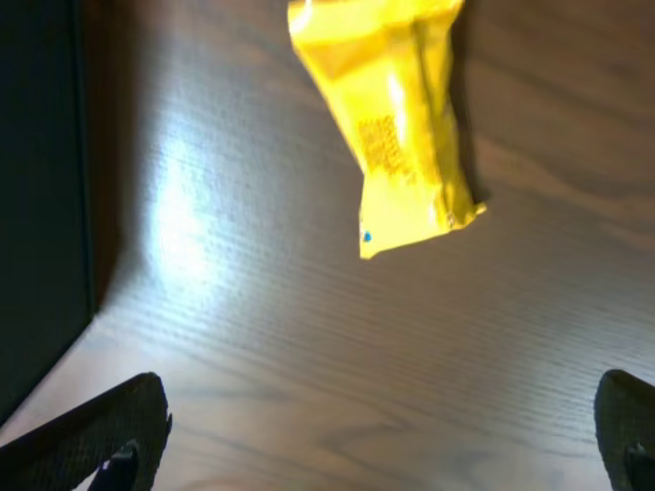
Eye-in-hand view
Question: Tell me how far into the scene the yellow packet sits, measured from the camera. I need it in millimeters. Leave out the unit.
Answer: 164

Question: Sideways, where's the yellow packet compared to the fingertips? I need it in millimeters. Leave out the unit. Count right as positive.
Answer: -2

